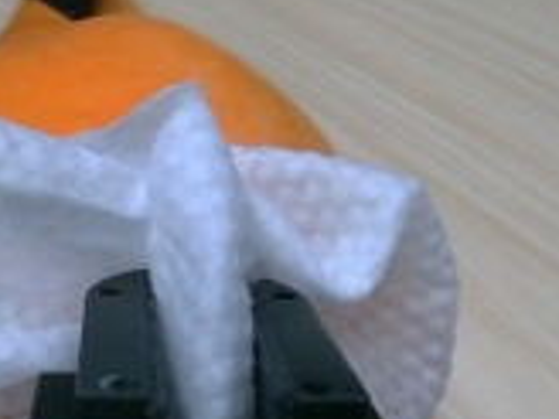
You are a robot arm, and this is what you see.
From where the picture was taken, the toy at pixel 76,76 is about 13.8 cm away.
The distance from the camera to pixel 1,209 is 9.8 cm.
As the crow flies, the toy at pixel 76,76 to the tissue at pixel 25,243 is 4.6 cm.
